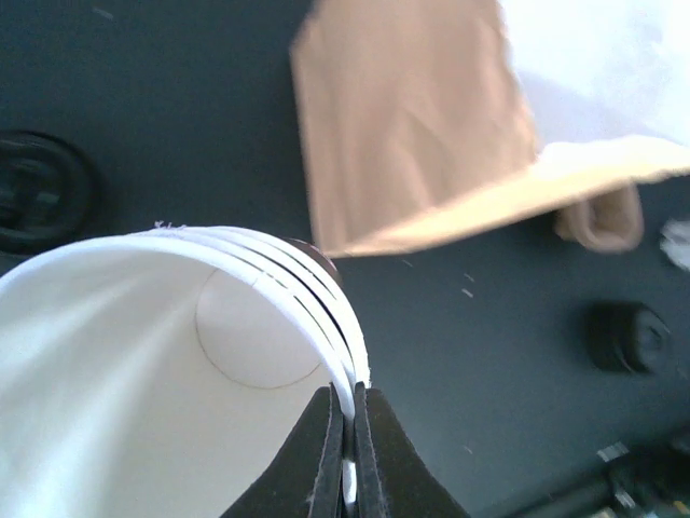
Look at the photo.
Input: What's the depth of point (380, 110) in this frame (cm)? Tell me briefly.
Output: 27.0 cm, roughly.
Input: How big is the depth gap between point (374, 227) and point (139, 386) (cm)? Tell me briefly.
Output: 16.0 cm.
Input: Find the distance between point (136, 287) and the camera. Give it in cm. Tell me briefly.
Output: Depth: 12.1 cm.
Input: Let me know the depth of point (8, 270). Give it in cm. Answer in a sentence.
Output: The camera is 31.0 cm from point (8, 270).
Input: the depth at point (251, 70) (cm)? Tell me briefly.
Output: Estimated at 40.5 cm.
Input: Find the distance between point (399, 307) and the camera. Give it in cm. Tell me briefly.
Output: 42.9 cm.
Input: Any idea how far point (374, 227) is from point (136, 287) (cm)? Tell me briefly.
Output: Close to 19.5 cm.
